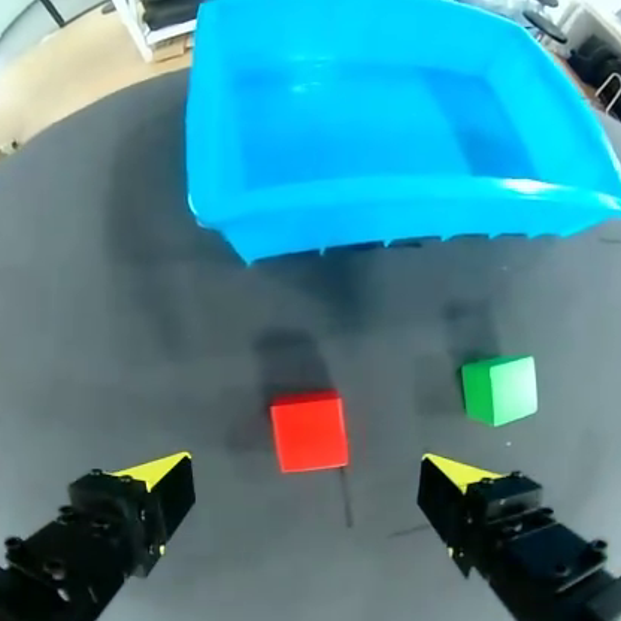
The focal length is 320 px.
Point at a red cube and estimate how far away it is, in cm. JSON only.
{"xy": [309, 432], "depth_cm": 12.6}
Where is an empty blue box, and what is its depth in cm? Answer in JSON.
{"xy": [263, 203], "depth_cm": 8.5}
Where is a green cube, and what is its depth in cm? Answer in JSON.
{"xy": [499, 390], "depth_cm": 12.4}
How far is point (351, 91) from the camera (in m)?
0.153
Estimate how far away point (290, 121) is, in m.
0.152
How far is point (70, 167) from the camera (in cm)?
15.7
